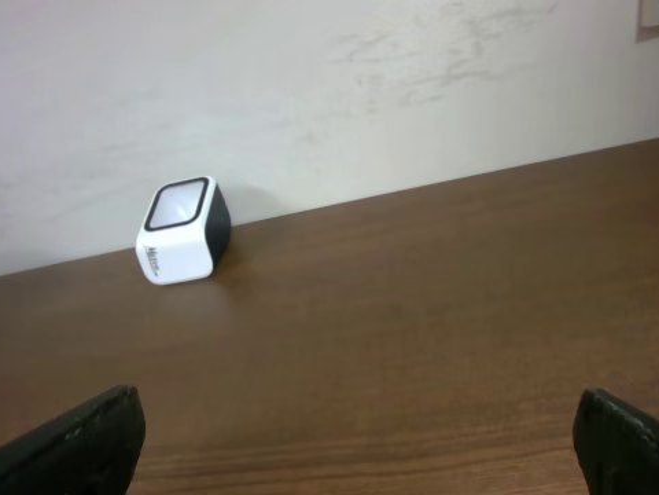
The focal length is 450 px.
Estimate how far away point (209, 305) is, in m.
0.478
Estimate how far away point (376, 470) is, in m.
0.268
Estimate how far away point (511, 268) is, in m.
0.409
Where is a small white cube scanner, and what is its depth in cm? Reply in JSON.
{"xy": [183, 239], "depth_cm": 51.1}
